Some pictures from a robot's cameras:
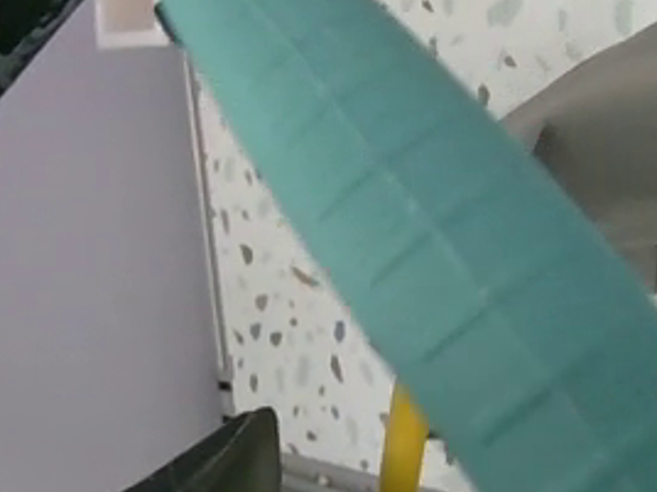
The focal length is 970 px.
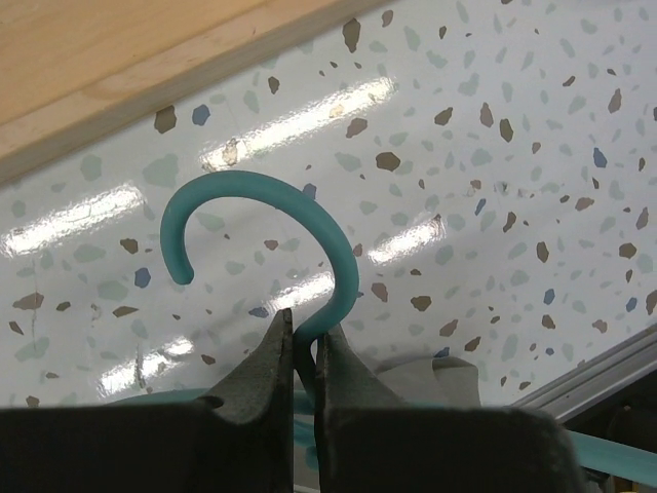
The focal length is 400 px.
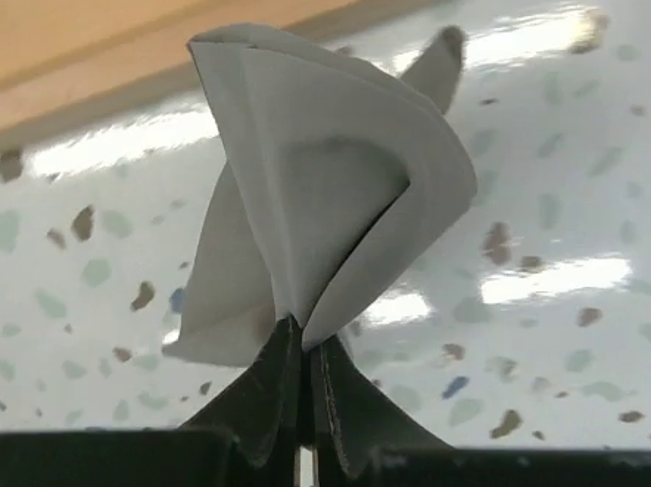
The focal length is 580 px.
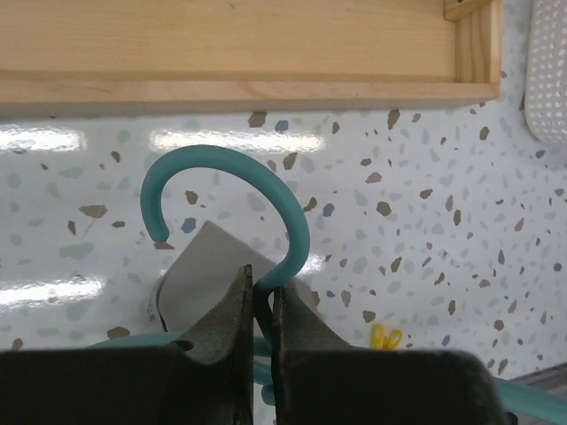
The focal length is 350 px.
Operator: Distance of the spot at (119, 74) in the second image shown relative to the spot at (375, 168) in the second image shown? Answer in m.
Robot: 0.192
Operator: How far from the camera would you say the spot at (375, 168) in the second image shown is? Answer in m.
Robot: 0.333
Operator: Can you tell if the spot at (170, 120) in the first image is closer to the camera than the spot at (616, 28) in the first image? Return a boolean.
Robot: False
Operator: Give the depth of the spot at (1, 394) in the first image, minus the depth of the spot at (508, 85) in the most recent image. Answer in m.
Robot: 0.331
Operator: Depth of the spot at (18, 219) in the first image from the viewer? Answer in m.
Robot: 0.788
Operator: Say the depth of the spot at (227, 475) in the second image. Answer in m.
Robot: 0.041
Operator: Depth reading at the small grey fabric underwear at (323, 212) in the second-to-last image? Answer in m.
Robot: 0.136
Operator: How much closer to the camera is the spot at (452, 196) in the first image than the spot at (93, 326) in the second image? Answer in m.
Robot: 0.246
